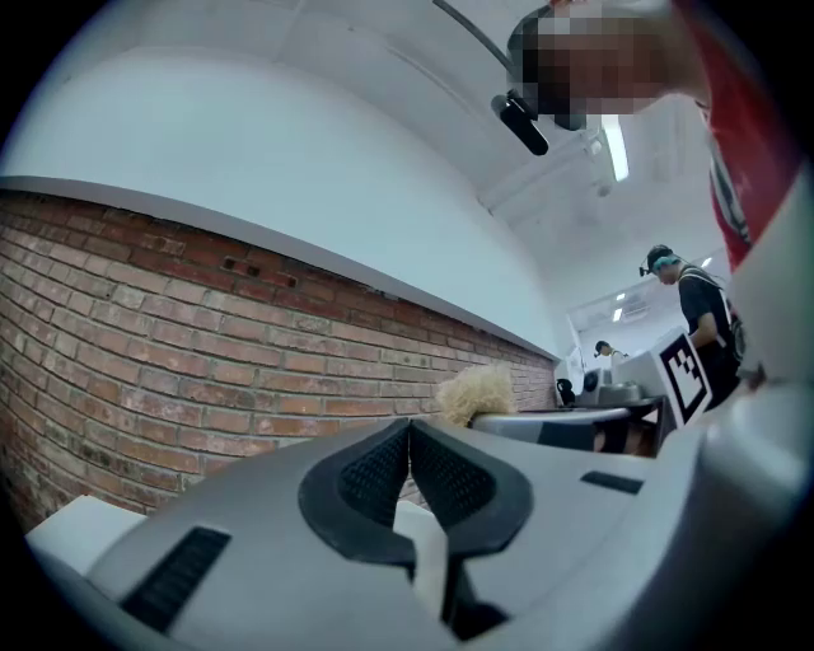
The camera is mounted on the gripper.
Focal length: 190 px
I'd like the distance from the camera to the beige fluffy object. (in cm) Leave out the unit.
12.0
